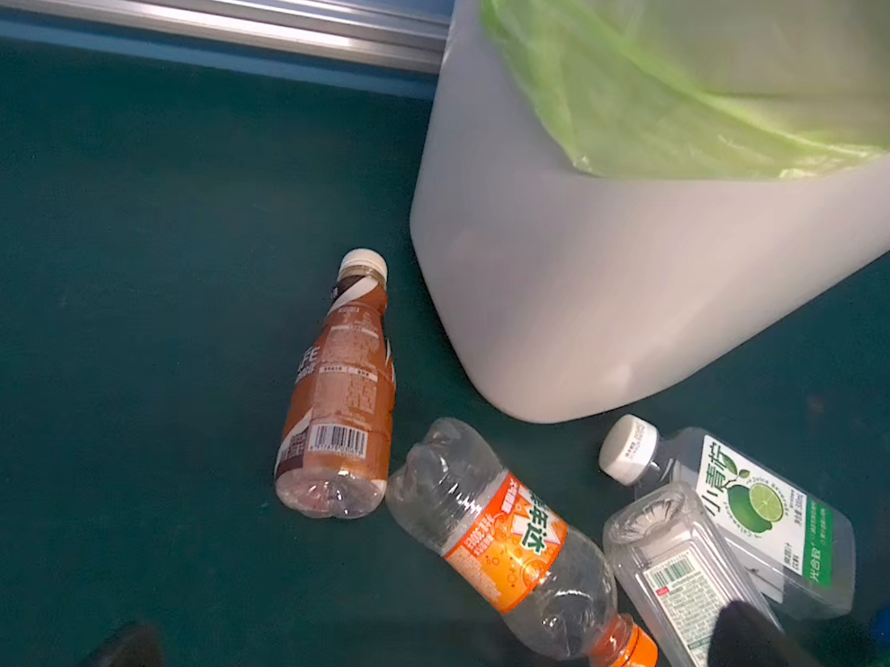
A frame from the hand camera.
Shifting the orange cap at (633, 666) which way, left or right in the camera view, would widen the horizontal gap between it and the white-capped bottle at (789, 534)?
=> left
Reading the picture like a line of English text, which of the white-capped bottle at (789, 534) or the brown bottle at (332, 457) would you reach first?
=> the brown bottle
